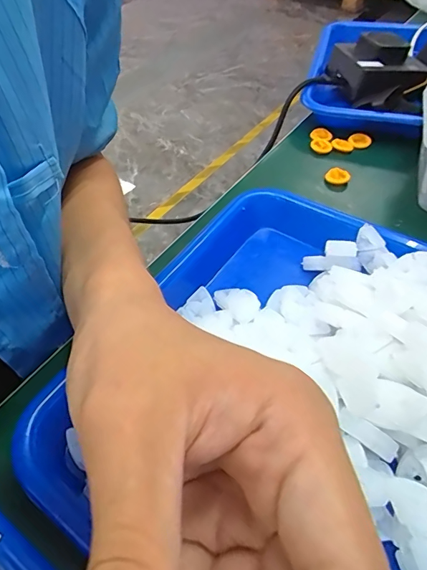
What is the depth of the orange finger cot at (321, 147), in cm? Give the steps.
Edge pixels: (309, 146), (332, 146)
Actual span ≈ 2.2 cm
Span in pixels = 332 − 309 = 23 px
Focal length ≈ 430 px
Distance from the camera = focal length × actual span / span in pixels = 430 × 2.2 / 23 = 41.1 cm
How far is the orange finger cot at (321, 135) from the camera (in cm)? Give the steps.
Edge pixels: (308, 135), (333, 137)
Actual span ≈ 2.4 cm
Span in pixels = √((333 − 308)² + (137 − 135)²) = 25 px
Distance from the camera = focal length × actual span / span in pixels = 430 × 2.4 / 25 = 41.3 cm
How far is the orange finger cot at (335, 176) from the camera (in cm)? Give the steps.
Edge pixels: (323, 176), (351, 176)
Actual span ≈ 2.4 cm
Span in pixels = 351 − 323 = 28 px
Distance from the camera = focal length × actual span / span in pixels = 430 × 2.4 / 28 = 36.9 cm
